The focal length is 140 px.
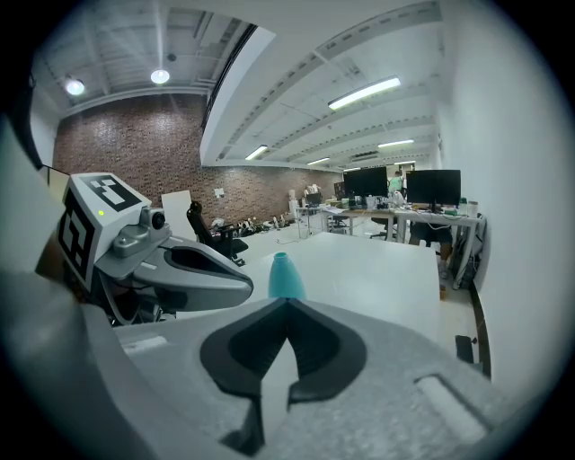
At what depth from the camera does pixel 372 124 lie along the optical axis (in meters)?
2.82

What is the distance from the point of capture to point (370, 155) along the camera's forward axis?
4.79 m

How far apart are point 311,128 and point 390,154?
12.916 feet

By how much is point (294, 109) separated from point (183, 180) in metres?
3.59

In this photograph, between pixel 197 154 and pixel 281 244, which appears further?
pixel 197 154

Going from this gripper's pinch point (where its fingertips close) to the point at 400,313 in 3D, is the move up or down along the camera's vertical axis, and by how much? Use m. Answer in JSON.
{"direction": "down", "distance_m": 0.116}

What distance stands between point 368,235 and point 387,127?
124.02 inches

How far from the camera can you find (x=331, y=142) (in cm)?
407.3

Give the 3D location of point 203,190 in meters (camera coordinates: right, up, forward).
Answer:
(-2.697, 1.304, 3.756)

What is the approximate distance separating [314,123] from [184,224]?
177.70 inches

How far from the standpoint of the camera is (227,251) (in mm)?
1644

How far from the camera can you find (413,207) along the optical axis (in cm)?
116.0

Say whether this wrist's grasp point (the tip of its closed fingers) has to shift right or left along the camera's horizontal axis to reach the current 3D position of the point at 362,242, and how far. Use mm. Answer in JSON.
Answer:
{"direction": "right", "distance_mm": 357}

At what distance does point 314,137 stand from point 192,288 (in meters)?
4.77

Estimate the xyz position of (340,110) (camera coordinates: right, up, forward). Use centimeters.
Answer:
(113.5, 266.9, 227.8)

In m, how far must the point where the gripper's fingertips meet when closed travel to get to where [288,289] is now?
0.13

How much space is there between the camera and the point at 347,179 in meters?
1.72

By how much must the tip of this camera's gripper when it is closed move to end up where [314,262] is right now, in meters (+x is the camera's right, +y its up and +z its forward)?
(0.102, -0.064, 0.385)

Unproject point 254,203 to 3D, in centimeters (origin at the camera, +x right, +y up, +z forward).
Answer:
(-130.1, 105.3, 496.1)

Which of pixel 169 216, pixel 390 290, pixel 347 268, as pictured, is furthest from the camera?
pixel 169 216

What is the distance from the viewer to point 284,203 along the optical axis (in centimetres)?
582.7

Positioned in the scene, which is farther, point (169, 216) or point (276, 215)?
point (276, 215)

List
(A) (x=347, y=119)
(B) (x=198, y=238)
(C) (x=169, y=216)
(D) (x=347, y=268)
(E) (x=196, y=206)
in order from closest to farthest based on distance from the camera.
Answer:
1. (D) (x=347, y=268)
2. (E) (x=196, y=206)
3. (B) (x=198, y=238)
4. (A) (x=347, y=119)
5. (C) (x=169, y=216)

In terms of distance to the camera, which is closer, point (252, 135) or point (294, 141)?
point (252, 135)

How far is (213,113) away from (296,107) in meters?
1.64

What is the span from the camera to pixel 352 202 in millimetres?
1612

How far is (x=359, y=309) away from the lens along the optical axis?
9.89 inches
